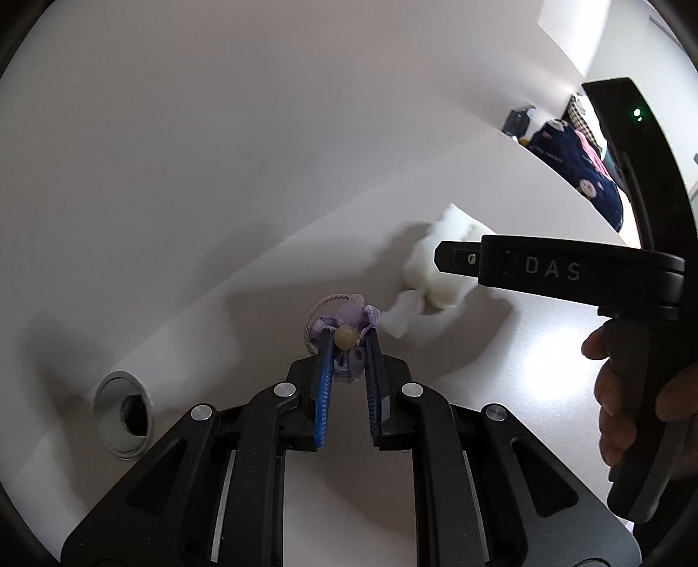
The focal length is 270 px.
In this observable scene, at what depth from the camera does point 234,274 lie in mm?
187

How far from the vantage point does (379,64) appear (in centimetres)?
13.4

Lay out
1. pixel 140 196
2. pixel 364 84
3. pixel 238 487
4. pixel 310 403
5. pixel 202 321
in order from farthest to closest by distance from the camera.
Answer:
pixel 202 321
pixel 364 84
pixel 140 196
pixel 310 403
pixel 238 487

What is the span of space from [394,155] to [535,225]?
0.584 feet

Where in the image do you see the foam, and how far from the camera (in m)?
(432,279), 0.174 m

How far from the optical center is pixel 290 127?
13.3 cm

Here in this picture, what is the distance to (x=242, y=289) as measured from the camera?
18.1 cm

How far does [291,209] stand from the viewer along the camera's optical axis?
0.186 meters

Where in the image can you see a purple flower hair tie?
(345, 325)

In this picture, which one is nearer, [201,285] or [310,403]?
[310,403]

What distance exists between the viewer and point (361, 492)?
122 millimetres

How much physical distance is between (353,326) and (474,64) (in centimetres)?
28.3

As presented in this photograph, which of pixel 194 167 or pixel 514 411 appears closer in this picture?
pixel 194 167

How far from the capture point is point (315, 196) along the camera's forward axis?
19.5cm

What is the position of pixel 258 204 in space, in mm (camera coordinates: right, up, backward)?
(-58, 47, -160)

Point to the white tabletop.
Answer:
(502,371)

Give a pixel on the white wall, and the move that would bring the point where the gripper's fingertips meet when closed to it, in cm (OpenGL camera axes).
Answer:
[218,153], offset (-6.6, 9.8, 1.7)

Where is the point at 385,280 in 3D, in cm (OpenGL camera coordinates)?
(2.6, -0.1, -19.5)

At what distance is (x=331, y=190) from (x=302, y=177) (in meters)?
0.036

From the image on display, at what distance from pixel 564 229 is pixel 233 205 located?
0.354 meters

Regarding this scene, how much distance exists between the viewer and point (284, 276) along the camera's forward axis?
189 millimetres
